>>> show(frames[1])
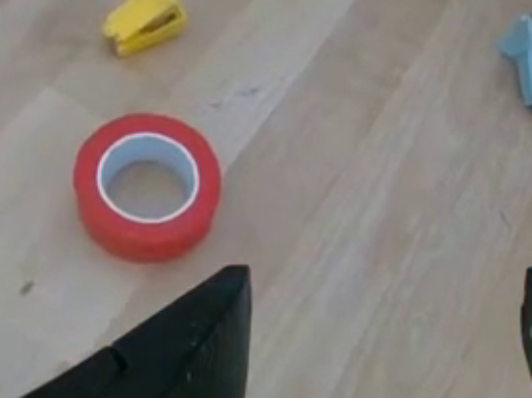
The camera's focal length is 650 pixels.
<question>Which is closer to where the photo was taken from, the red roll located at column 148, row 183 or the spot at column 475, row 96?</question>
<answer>The red roll located at column 148, row 183</answer>
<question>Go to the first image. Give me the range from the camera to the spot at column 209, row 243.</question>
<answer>11.6 inches</answer>
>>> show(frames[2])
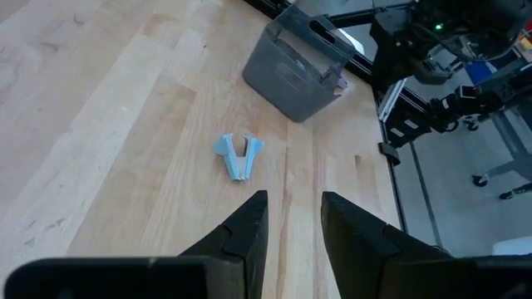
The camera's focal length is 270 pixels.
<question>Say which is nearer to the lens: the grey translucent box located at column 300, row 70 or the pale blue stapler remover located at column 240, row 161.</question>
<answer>The pale blue stapler remover</answer>
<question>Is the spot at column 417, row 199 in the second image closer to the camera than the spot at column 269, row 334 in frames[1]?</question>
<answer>No</answer>
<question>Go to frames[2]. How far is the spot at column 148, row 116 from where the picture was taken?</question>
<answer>11.4 inches</answer>
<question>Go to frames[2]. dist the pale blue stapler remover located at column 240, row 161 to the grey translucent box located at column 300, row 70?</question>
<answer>5.9 inches</answer>
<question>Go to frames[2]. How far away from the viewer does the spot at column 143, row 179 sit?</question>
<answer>10.1 inches</answer>
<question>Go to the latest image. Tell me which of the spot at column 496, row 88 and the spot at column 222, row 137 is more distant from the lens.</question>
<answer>The spot at column 496, row 88</answer>
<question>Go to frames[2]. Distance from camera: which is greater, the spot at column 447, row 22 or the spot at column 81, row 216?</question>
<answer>The spot at column 447, row 22</answer>
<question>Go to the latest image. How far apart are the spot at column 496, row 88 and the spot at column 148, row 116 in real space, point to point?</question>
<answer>28.4 inches</answer>
